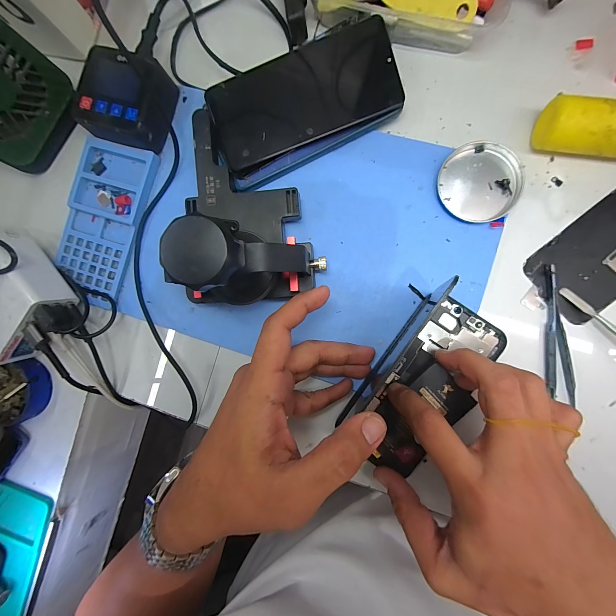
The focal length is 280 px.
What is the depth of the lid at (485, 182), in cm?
23.5
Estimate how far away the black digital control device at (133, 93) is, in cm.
25.7
